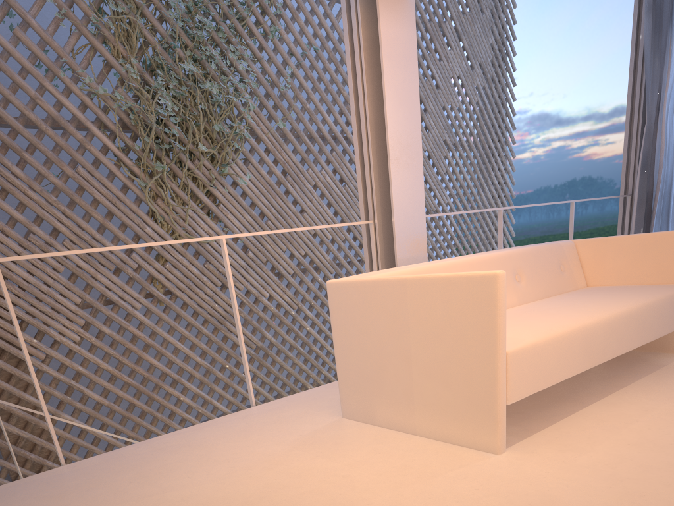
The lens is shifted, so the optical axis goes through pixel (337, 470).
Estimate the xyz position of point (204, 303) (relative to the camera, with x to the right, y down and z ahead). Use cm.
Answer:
(-74, -94, 304)

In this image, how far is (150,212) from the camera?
2.76 m

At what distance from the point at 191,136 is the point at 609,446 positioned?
2681mm

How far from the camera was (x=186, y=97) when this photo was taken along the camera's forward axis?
2.75 meters

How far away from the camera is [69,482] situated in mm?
1237

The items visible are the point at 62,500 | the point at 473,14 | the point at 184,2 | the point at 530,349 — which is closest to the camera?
the point at 530,349

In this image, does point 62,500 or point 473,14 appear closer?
point 62,500

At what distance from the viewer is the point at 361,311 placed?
126 centimetres

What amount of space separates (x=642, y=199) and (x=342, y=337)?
7.46ft

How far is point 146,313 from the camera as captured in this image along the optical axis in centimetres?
288

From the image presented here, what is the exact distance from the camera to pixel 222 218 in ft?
9.92

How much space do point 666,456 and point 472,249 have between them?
14.6 feet

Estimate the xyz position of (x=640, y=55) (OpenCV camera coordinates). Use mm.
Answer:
(1462, -2004, 2612)

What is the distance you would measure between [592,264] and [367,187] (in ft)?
2.53

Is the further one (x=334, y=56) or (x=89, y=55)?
(x=334, y=56)

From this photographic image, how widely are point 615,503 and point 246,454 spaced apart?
2.56ft

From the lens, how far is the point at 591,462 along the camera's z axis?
100 cm

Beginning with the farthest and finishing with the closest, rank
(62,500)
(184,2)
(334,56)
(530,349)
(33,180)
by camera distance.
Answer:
(334,56) > (184,2) > (33,180) > (62,500) > (530,349)

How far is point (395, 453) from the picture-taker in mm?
1163

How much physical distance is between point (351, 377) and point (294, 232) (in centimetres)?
241

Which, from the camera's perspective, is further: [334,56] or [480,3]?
[480,3]

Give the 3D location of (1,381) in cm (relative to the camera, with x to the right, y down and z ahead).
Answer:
(-149, -40, 241)

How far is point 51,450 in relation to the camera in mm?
2691
